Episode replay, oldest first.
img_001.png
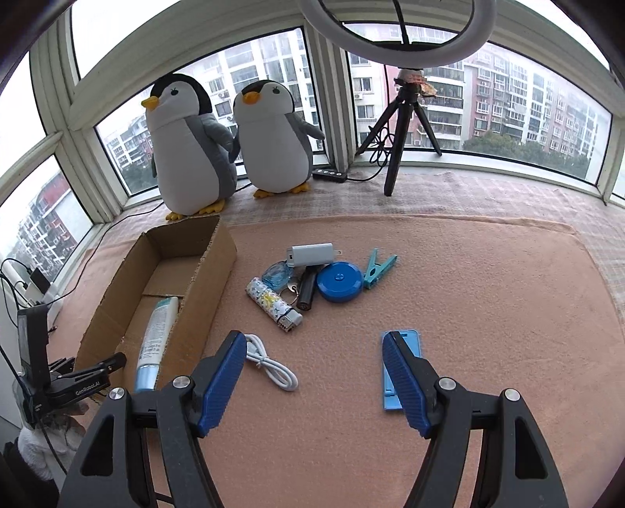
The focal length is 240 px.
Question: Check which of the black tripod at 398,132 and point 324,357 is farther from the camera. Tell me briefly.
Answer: the black tripod at 398,132

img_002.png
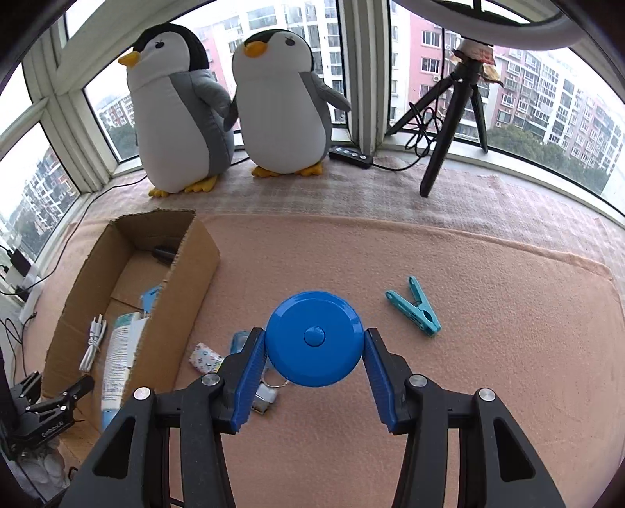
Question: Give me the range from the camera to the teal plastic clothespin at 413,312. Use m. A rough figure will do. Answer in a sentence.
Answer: The camera is 0.18 m from the teal plastic clothespin at 413,312.

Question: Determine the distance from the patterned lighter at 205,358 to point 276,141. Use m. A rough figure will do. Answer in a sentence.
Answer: The distance is about 0.26 m.

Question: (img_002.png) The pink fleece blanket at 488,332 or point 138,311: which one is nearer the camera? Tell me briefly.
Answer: The pink fleece blanket at 488,332, it seems.

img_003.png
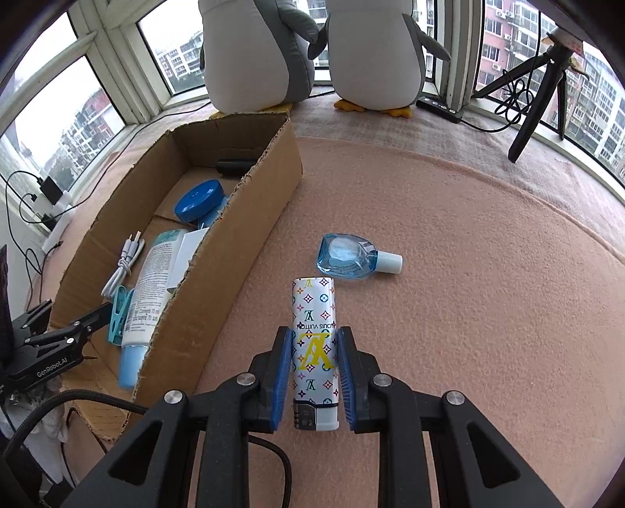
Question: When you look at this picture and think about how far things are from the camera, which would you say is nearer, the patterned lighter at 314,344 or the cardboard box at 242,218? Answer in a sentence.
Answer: That would be the patterned lighter.

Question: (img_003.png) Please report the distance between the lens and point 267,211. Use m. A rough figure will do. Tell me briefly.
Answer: 0.17 m.

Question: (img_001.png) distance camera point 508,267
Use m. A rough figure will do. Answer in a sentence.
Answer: I'd estimate 0.24 m.

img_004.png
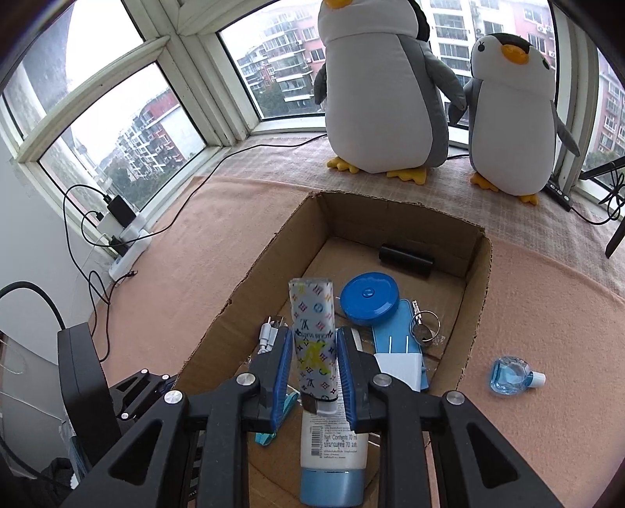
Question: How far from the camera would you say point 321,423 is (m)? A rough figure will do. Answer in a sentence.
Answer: It's roughly 0.14 m from the lens.

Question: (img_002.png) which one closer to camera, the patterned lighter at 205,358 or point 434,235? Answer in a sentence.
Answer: That's the patterned lighter at 205,358.

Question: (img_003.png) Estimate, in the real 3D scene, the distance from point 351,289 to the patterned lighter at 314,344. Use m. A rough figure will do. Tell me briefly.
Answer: ~0.06 m

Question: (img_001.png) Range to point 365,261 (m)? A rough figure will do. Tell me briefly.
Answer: Approximately 0.29 m.

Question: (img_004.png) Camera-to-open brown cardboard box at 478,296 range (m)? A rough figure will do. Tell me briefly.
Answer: Around 0.14 m.

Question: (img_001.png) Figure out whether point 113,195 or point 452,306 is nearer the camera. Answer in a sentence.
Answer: Point 452,306 is the nearer one.

